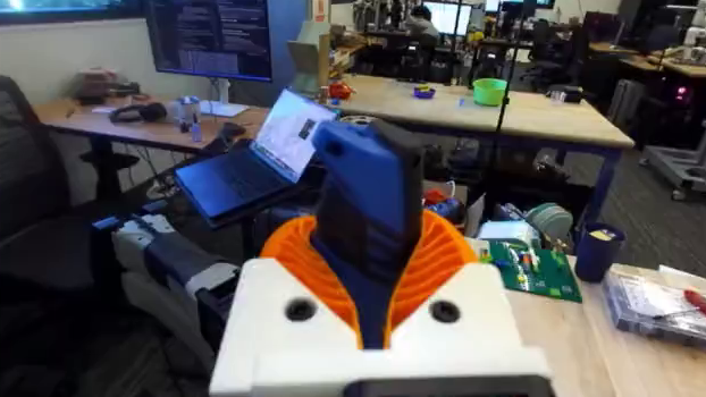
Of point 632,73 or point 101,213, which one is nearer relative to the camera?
point 101,213

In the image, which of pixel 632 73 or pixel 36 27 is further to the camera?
pixel 632 73

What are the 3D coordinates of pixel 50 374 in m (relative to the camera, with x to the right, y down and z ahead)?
(-1.121, 0.655, 1.565)

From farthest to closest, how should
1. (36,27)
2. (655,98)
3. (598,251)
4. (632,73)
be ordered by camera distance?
(632,73)
(655,98)
(36,27)
(598,251)

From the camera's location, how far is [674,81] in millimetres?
3808

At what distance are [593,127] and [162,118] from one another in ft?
6.976

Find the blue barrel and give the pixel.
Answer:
[367,211]

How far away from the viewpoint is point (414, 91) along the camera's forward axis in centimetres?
252.3

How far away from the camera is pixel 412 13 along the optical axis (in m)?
4.276

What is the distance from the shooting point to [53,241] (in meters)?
1.543

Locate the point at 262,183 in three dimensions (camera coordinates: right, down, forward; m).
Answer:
(-0.242, -0.041, 1.121)

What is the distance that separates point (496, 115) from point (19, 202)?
2.189 metres

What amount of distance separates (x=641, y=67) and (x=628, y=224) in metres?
2.295

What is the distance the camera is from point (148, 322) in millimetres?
1841

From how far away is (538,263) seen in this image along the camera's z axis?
85.0cm

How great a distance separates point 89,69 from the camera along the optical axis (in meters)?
2.261

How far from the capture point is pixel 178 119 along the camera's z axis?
189.9 centimetres

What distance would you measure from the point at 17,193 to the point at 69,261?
0.409 meters
